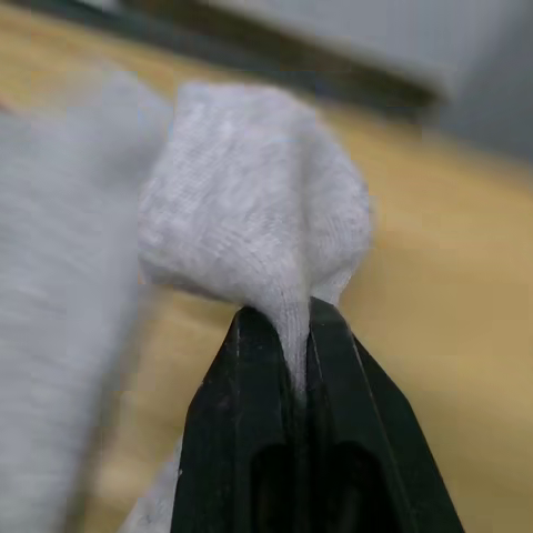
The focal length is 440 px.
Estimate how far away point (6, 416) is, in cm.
10.2
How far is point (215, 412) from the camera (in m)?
0.065
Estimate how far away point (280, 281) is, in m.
0.076
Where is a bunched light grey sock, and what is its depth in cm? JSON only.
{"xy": [255, 222], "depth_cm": 8.1}
